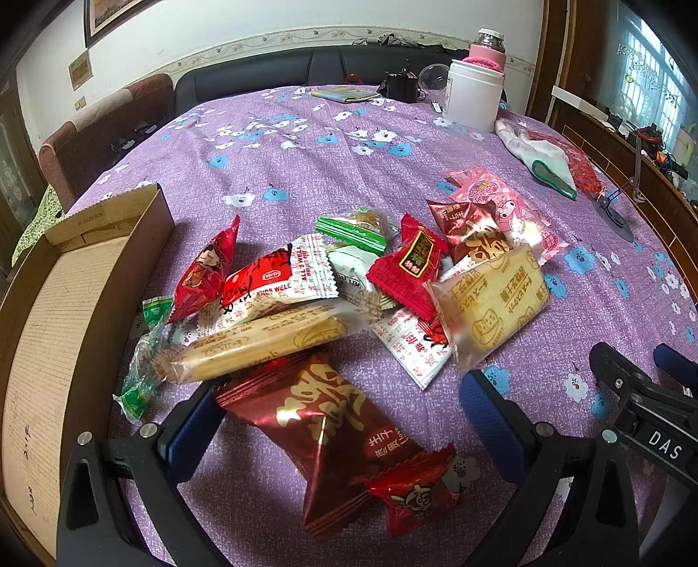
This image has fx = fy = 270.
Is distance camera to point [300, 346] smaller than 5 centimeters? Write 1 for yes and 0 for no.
0
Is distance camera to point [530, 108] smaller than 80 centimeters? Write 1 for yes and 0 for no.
0
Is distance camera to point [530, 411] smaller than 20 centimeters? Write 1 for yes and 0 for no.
1
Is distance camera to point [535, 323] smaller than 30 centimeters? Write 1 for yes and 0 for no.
1
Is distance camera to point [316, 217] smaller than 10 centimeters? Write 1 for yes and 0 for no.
0
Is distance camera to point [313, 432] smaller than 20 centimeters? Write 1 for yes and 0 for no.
1
